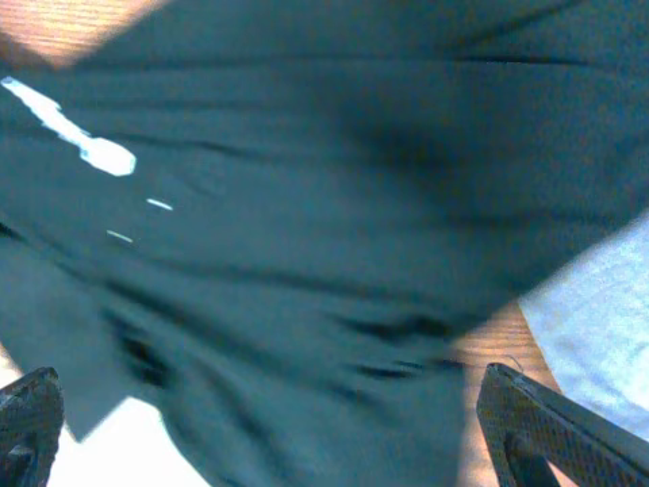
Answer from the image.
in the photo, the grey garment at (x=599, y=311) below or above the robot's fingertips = above
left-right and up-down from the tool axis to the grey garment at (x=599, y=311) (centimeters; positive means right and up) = (24.4, -10.9)
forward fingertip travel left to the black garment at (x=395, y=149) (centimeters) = 28.1
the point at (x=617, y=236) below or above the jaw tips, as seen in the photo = above
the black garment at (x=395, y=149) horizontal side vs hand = right
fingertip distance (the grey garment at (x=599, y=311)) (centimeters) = 33.3
